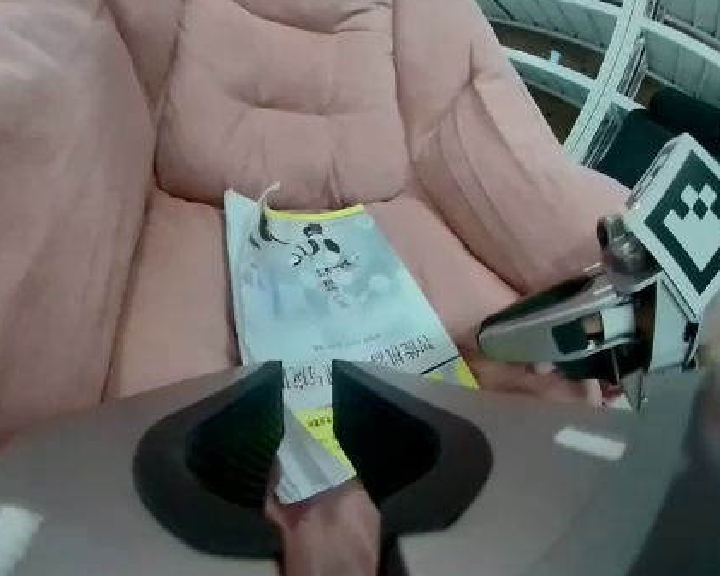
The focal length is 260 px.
Question: How far is pixel (281, 281) from me, looking through this camera?
(A) 7.1cm
(B) 12.3cm
(C) 21.6cm
Answer: (C)

Question: How far is pixel (112, 240) from me, looking through this camera?
(A) 16.5cm
(B) 9.0cm
Answer: (B)

Question: How far is pixel (457, 159) from me, looking through this camera?
(A) 30.8cm
(B) 60.5cm
Answer: (A)

Question: How far is pixel (253, 50) from me, looking through this camera?
(A) 38.9cm
(B) 22.3cm
Answer: (B)

